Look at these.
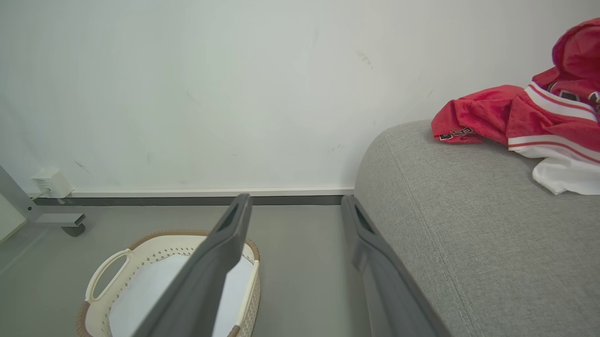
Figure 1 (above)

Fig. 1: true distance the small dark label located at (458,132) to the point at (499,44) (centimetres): 32.9
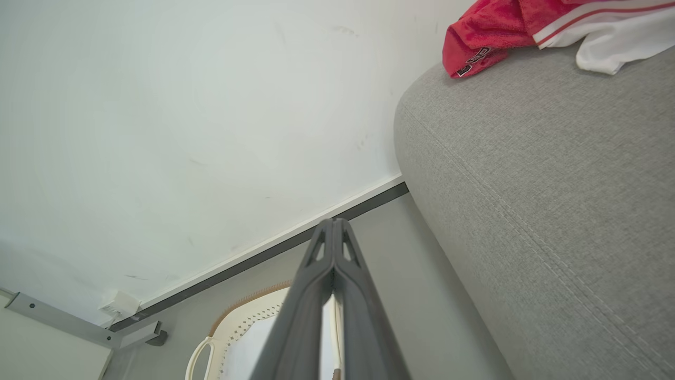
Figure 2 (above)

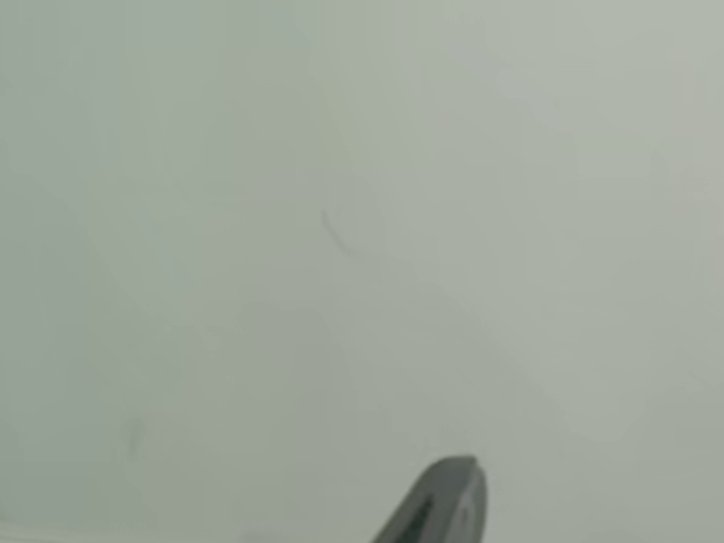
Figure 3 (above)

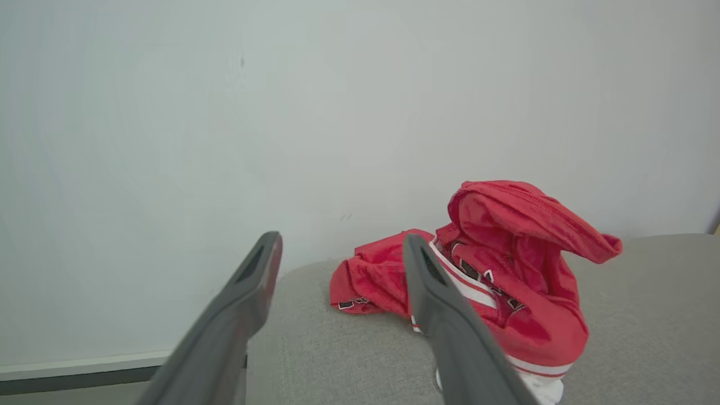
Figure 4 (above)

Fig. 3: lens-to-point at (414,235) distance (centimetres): 63.8
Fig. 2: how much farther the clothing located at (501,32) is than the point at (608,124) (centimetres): 8.7
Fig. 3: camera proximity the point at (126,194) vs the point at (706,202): point at (706,202)
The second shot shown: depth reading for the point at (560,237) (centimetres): 16.7
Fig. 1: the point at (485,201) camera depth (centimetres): 24.0
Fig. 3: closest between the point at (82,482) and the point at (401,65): point at (401,65)
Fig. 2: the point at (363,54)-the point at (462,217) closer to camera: point at (462,217)
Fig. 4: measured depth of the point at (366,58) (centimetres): 48.9
